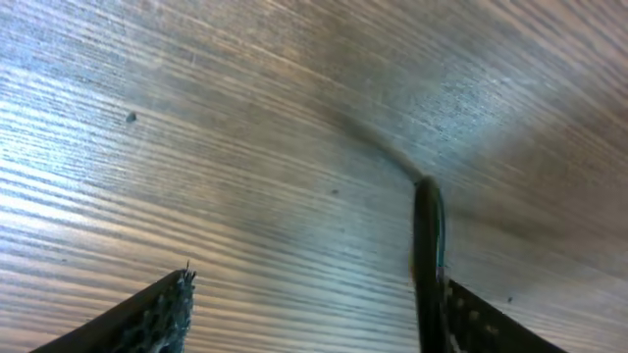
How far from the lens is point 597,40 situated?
0.129m

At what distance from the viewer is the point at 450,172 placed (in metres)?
0.149

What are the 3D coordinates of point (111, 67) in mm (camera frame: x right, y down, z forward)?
(-67, -36, 103)

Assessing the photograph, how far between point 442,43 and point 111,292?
181mm

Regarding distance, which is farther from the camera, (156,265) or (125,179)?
(156,265)

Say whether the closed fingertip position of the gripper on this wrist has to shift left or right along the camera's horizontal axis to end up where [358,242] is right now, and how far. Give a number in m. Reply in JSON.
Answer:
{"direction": "right", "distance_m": 0.023}

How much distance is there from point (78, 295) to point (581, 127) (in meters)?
0.250

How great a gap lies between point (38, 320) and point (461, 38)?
0.735ft

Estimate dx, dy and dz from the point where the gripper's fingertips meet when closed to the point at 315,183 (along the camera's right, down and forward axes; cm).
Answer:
(0.1, -3.1, 4.4)

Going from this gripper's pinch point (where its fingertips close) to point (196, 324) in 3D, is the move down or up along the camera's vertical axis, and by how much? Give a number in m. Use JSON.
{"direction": "down", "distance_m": 0.045}

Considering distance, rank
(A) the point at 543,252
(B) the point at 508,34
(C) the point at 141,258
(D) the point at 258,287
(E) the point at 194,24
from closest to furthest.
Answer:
1. (E) the point at 194,24
2. (B) the point at 508,34
3. (C) the point at 141,258
4. (D) the point at 258,287
5. (A) the point at 543,252

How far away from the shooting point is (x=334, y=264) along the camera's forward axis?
165 millimetres

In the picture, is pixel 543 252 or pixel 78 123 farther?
pixel 543 252

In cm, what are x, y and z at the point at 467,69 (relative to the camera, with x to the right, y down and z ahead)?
(6.0, -4.3, 12.5)

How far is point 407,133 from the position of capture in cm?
13.5

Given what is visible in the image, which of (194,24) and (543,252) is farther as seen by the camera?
(543,252)

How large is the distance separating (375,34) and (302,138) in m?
0.047

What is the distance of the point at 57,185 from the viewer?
0.120 m

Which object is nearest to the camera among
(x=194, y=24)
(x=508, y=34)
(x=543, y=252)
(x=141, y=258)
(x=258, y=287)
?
(x=194, y=24)

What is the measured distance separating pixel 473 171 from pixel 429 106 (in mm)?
44

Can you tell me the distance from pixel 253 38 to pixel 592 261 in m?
0.246

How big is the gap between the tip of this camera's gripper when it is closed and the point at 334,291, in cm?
8.7

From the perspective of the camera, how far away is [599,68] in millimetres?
136

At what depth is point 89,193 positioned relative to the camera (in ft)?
0.405

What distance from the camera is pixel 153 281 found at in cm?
15.1

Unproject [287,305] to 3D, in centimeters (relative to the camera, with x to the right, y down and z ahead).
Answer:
(-1.5, 7.0, 17.5)

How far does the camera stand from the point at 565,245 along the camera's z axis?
0.632 feet
